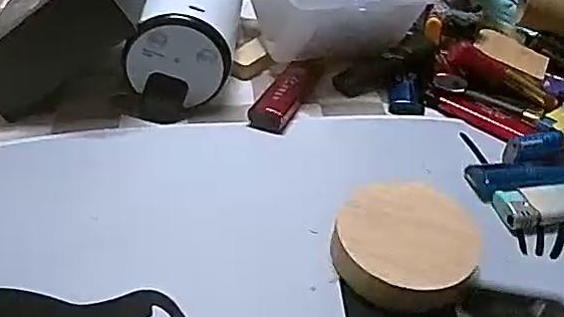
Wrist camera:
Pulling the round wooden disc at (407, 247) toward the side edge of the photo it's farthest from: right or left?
Left
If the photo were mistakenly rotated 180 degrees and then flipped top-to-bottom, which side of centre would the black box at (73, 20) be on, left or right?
Right
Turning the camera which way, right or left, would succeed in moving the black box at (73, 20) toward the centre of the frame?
Left
